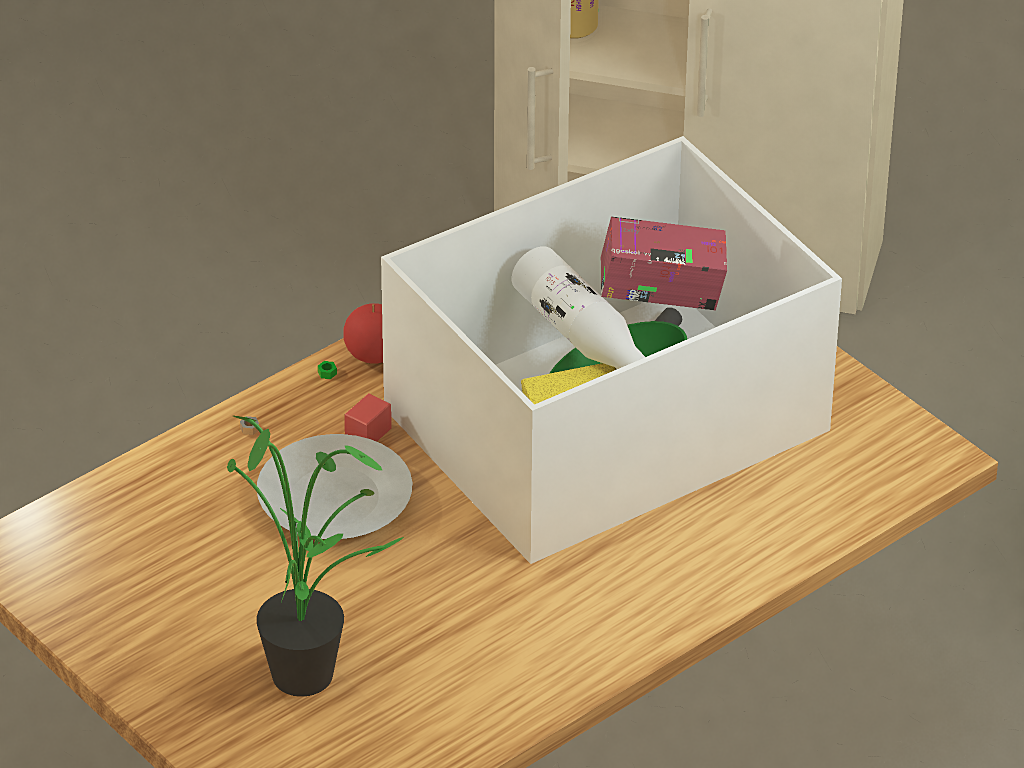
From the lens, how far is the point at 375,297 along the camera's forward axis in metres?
5.806

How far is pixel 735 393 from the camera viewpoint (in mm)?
4289

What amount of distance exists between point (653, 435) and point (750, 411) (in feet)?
0.434

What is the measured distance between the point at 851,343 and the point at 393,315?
1.534 meters

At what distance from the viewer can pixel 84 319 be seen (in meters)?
5.764

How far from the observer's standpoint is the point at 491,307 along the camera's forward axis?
14.570 feet

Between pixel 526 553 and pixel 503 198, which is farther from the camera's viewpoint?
pixel 503 198

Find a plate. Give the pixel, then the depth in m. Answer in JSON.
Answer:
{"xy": [338, 485], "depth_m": 4.345}

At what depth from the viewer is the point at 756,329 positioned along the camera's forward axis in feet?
13.932

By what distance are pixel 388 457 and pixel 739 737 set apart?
0.965m

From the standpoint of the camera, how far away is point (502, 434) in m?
4.199

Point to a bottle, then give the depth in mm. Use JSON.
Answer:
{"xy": [574, 308], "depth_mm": 4317}

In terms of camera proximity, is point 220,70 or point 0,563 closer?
point 0,563

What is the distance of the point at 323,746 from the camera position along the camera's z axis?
4.052m

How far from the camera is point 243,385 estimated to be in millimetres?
5656

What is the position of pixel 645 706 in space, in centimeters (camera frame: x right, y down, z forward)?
(17.5, 42.2, 517.9)

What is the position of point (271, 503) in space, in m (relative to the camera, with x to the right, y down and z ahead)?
(-0.261, 0.130, 4.306)

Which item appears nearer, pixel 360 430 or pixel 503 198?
pixel 360 430

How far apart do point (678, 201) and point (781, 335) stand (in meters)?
0.304
